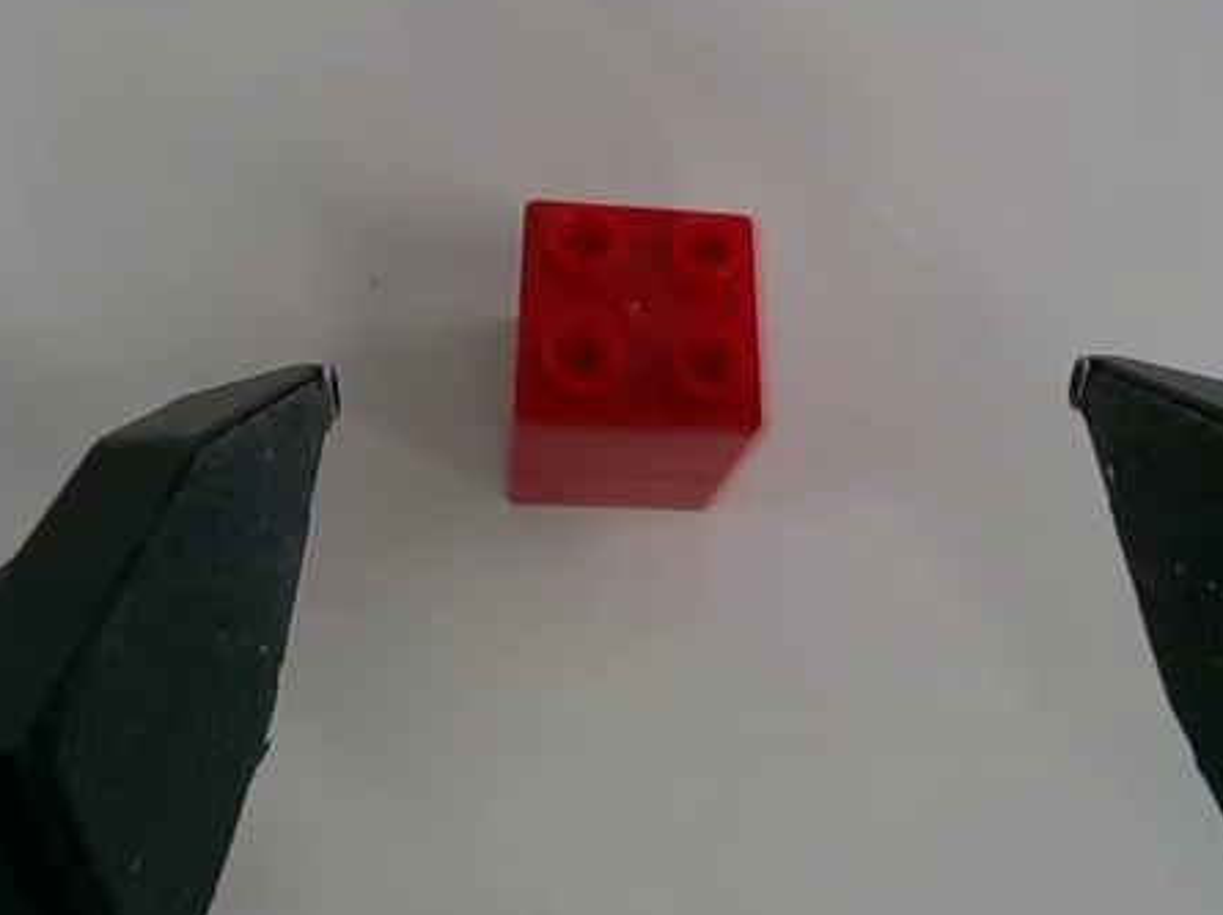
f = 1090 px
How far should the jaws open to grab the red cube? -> The estimated width of the red cube is 3 centimetres.
